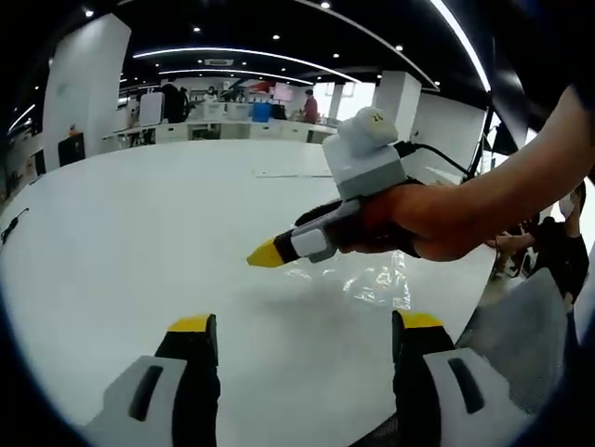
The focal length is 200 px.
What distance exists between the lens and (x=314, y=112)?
389.7 centimetres

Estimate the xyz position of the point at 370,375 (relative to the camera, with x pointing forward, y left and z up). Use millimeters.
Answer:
(153, -71, -158)

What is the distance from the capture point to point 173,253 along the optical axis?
0.247 m

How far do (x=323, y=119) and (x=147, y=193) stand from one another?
15.779 feet

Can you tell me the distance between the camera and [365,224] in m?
0.164

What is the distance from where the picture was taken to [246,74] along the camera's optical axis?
447.8 centimetres

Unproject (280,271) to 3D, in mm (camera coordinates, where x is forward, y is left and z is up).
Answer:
(266, 31, -64)

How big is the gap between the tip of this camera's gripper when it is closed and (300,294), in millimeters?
120

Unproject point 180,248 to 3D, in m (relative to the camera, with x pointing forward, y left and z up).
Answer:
(0.260, 0.186, -0.036)

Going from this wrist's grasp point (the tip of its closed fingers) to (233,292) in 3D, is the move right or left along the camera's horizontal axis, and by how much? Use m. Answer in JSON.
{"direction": "left", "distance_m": 0.081}

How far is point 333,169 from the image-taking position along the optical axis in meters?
0.174

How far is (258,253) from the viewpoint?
0.657ft

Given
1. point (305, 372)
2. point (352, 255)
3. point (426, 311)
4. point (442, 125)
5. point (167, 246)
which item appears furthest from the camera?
point (442, 125)

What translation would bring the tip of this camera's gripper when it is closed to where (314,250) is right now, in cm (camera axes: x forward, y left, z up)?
(4.7, -1.3, 2.9)

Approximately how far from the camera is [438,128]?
3.399m

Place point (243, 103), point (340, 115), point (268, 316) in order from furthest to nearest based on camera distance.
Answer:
point (340, 115), point (243, 103), point (268, 316)

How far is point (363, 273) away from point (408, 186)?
0.177 m

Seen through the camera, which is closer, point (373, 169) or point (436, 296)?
point (373, 169)

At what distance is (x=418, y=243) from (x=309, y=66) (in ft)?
21.259

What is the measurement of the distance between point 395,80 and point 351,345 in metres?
4.691

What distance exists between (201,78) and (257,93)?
6.132 feet

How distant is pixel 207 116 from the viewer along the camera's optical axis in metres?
1.721

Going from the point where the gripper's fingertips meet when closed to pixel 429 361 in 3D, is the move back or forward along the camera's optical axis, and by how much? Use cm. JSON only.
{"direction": "back", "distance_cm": 7.4}

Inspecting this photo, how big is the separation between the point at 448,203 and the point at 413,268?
9.57 inches

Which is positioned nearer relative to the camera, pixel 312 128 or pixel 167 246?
pixel 167 246

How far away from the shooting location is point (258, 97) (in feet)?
15.192
